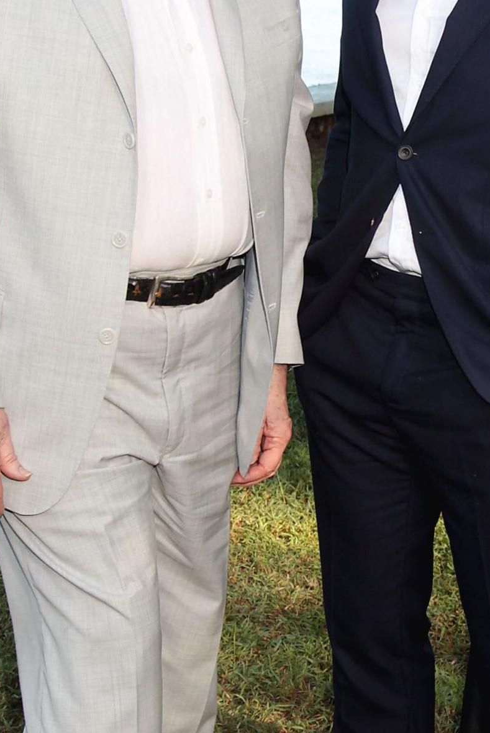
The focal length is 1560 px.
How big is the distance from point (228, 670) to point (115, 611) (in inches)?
67.3

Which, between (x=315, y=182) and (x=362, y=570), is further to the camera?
(x=315, y=182)

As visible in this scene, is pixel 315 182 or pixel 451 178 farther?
pixel 315 182

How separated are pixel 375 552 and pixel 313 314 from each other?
0.49m

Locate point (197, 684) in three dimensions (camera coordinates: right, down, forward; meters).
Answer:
(-0.09, 0.63, 3.11)

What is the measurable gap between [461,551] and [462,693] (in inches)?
46.7

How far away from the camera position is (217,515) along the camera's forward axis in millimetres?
2997

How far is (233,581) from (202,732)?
170 cm

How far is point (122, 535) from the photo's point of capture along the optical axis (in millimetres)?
2716

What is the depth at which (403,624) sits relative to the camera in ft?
10.2

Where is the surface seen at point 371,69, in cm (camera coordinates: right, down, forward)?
(23, -55, 286)

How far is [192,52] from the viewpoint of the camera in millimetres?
2734

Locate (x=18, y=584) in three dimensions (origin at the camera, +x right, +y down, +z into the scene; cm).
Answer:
(-40, 38, 278)

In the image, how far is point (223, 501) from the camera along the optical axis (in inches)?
118

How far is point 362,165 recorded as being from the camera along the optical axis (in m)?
2.91

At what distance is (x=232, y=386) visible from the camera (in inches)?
115

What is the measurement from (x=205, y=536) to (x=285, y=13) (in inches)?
39.4

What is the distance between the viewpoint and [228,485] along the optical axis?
117 inches

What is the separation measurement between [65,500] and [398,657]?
84 cm

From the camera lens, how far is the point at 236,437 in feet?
9.80
